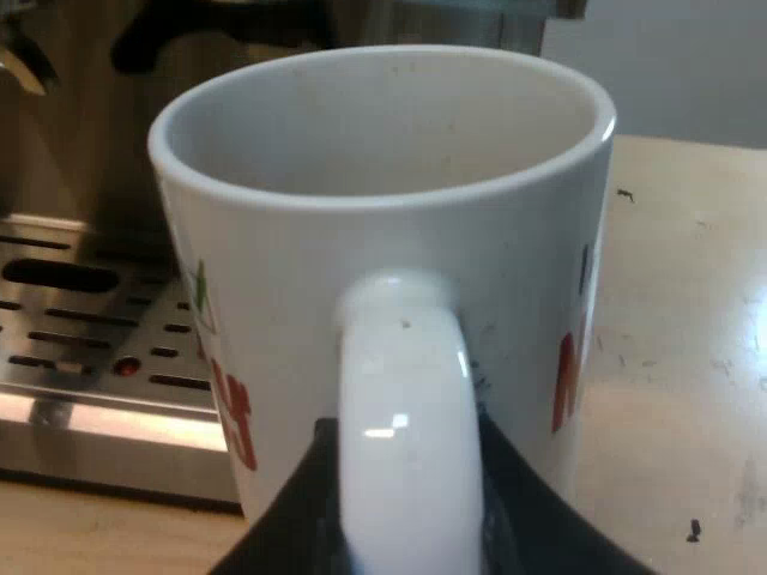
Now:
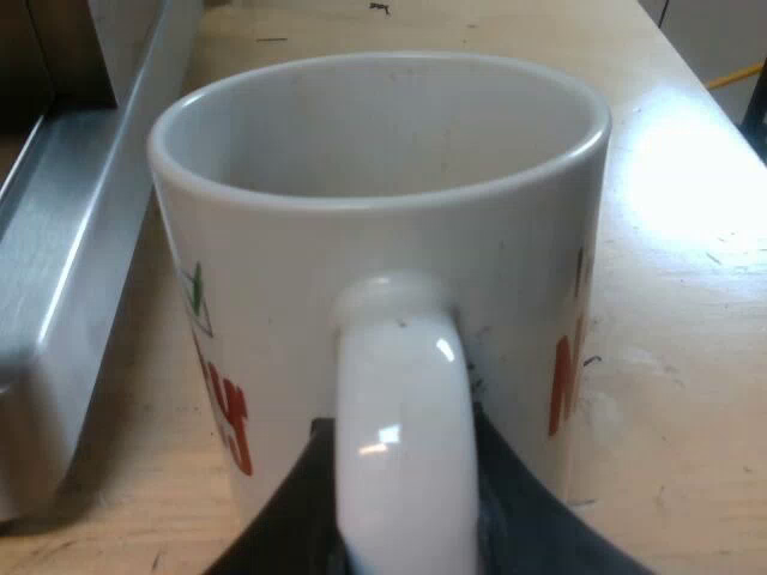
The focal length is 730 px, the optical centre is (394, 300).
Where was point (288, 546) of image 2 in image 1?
on the gripper
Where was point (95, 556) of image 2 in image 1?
out of view
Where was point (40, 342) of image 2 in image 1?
hidden
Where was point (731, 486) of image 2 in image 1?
out of view
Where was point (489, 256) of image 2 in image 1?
moved
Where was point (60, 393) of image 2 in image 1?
hidden
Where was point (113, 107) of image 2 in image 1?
hidden
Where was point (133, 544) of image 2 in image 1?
out of view
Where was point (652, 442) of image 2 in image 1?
out of view
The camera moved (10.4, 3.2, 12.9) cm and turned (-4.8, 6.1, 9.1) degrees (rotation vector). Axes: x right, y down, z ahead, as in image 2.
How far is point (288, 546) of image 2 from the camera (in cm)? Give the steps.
In image 1: it moves with the camera, so can't triangulate
Estimated depth ~ 7.3 cm
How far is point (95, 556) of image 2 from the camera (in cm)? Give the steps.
In image 1: out of view, so can't triangulate
Estimated depth ~ 18.8 cm
